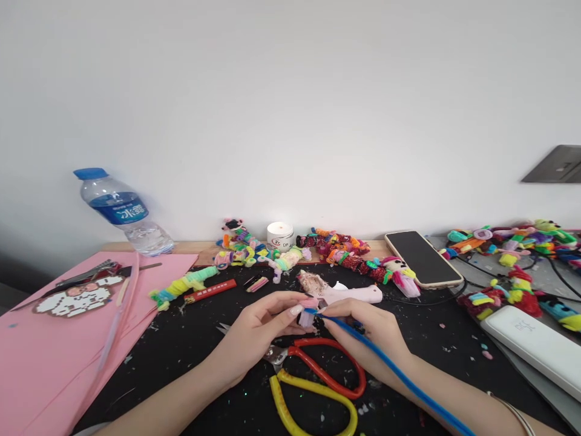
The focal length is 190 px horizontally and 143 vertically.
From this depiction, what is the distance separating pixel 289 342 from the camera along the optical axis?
254 millimetres

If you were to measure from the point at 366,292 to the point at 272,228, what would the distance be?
0.227 metres

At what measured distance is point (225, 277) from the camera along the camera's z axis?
1.199 feet

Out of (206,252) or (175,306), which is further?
(206,252)

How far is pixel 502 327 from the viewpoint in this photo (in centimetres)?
22.7

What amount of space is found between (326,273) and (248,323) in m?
0.173

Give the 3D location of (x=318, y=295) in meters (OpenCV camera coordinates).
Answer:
(0.045, 0.159, 0.292)

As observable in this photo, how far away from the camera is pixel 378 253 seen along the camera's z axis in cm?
41.0

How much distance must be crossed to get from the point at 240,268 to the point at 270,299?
0.158 metres

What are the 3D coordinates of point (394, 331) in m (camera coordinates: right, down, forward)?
(0.108, 0.156, 0.184)

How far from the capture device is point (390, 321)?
0.620 ft

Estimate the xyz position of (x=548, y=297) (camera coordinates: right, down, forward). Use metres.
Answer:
(0.410, 0.169, 0.254)

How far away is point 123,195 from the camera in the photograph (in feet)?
1.113

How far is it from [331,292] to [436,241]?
1.050ft

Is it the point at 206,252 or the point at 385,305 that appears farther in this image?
the point at 206,252

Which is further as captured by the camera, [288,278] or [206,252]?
[206,252]

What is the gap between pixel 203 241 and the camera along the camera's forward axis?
46.2 cm

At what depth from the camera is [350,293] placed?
0.295m

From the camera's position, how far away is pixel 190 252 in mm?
440

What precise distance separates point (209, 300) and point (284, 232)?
0.192 metres

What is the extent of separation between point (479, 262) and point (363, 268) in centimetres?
26.2
